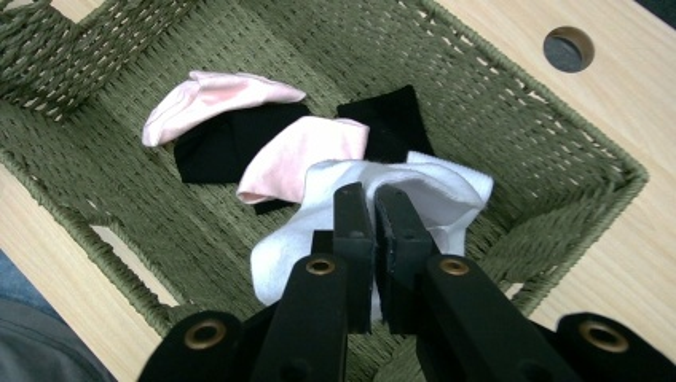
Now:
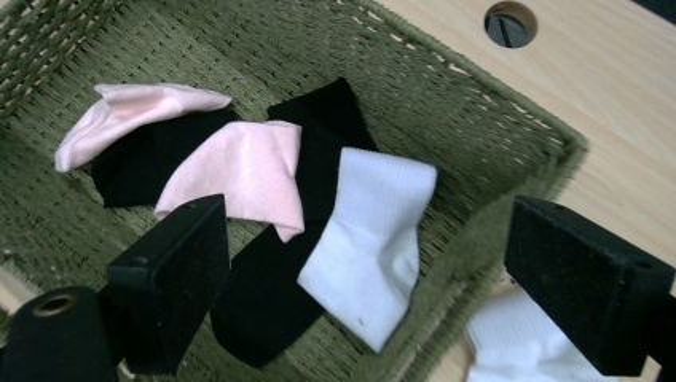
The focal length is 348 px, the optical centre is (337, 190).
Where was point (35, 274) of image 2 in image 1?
[134, 237]
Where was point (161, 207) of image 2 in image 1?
[243, 188]
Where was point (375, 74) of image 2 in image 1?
[447, 87]
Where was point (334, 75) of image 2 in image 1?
[402, 82]
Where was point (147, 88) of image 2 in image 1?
[235, 78]
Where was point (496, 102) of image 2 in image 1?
[566, 129]
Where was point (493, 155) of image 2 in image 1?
[549, 173]
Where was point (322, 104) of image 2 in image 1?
[389, 107]
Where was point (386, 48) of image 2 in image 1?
[468, 68]
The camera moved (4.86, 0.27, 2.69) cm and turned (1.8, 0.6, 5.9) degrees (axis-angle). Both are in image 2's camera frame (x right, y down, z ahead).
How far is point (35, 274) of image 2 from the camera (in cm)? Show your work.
Match in image 1: (134, 237)
Lens distortion: small
With the camera's turn undone = (134, 237) rotated by (-1.8, -0.6, -5.9) degrees = (134, 270)
Disparity in x = 134 - 35 = 99 px
Pixels from centre = 134 - 337 = -203 px
Depth = (focal length · move right - pixels from centre · move ahead) / disparity = (348 · 4.86 - (-203) · 2.69) / 99 = (1691.28 - (-546.07)) / 99 = 2237.35 / 99 = 22.6 cm
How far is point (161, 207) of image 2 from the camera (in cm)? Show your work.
Match in image 1: (243, 188)
Lens distortion: small
With the camera's turn undone = (243, 188) rotated by (-1.8, -0.6, -5.9) degrees = (240, 209)
Disparity in x = 240 - 161 = 79 px
Pixels from centre = 240 - 337 = -97 px
Depth = (focal length · move right - pixels from centre · move ahead) / disparity = (348 · 4.86 - (-97) · 2.69) / 79 = (1691.28 - (-260.93)) / 79 = 1952.21 / 79 = 24.7 cm
